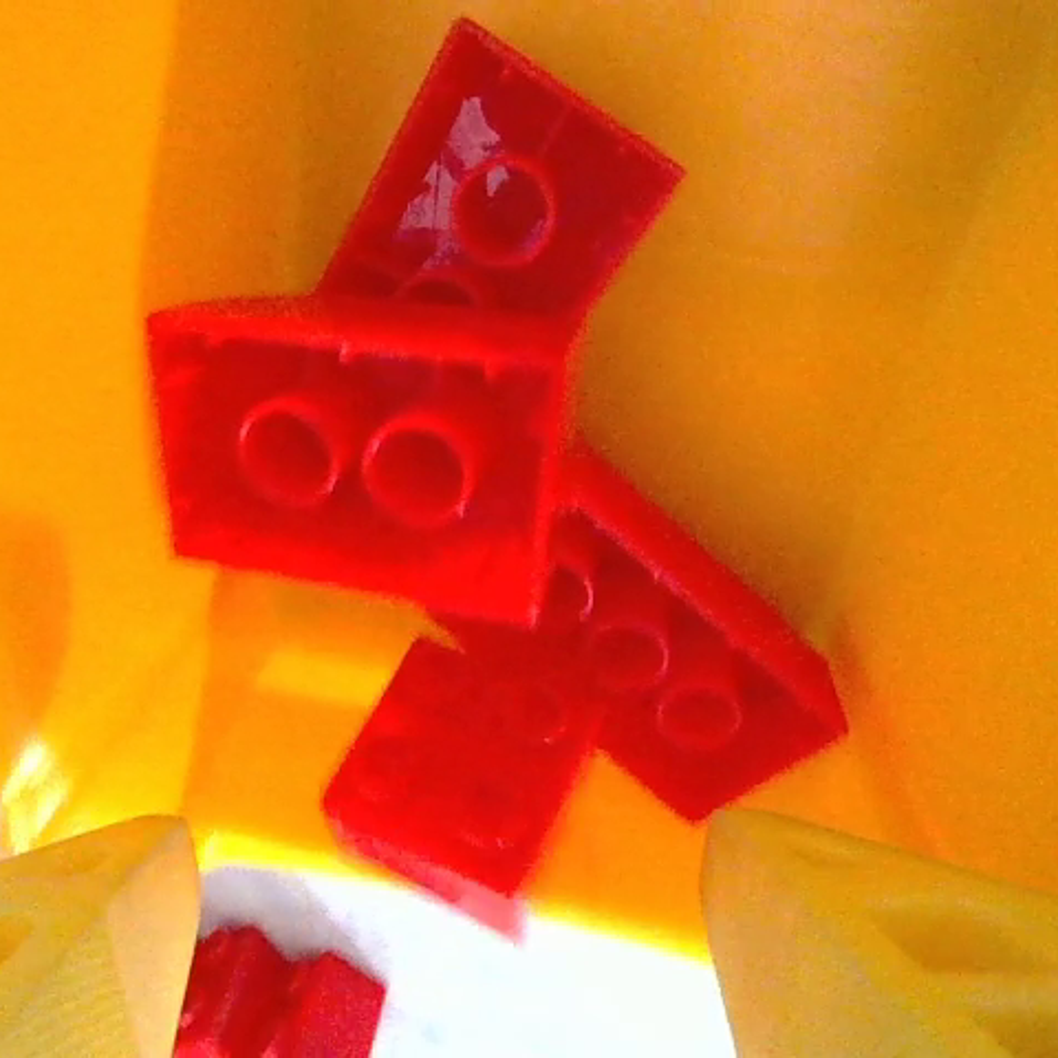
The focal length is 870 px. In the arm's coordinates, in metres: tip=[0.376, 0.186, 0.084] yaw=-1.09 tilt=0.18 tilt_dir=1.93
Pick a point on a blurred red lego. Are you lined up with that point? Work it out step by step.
Blurred red lego: at (466, 759)
Going straight down, the gripper lands at: (491, 660)
Offset right in the image ~ -0.002 m
Offset up in the image ~ -0.008 m
Image right, in the arm's axes = (cos(yaw), sin(yaw)) = (cos(-1.09), sin(-1.09)) = (0.462, -0.887)
Image up, in the arm's axes = (-sin(yaw), cos(yaw)) = (0.887, 0.462)
Move = offset right * image right + offset up * image up = -0.002 * (0.462, -0.887) + (-0.008) * (0.887, 0.462) = (-0.008, -0.002) m
Goal = tip + move = (0.376, 0.186) + (-0.008, -0.002) = (0.368, 0.184) m
Length of the move = sqrt((-0.008)**2 + (-0.002)**2) = 0.008 m
Lined up (within 0.02 m)? 0.008 < 0.02, so yes
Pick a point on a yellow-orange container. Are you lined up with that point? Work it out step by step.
Yellow-orange container: at (970, 439)
Going straight down, the gripper lands at: (491, 660)
Offset right in the image ~ 0.062 m
Offset up in the image ~ 0.032 m
Image right, in the arm's axes = (cos(yaw), sin(yaw)) = (cos(-1.09), sin(-1.09)) = (0.462, -0.887)
Image up, in the arm's axes = (-sin(yaw), cos(yaw)) = (0.887, 0.462)
Move = offset right * image right + offset up * image up = 0.062 * (0.462, -0.887) + 0.032 * (0.887, 0.462) = (0.057, -0.040) m
Goal = tip + move = (0.376, 0.186) + (0.057, -0.040) = (0.433, 0.146) m
Length of the move = sqrt(0.057**2 + (-0.040)**2) = 0.070 m
Lined up (within 0.02 m)? 0.070 >= 0.02, so no
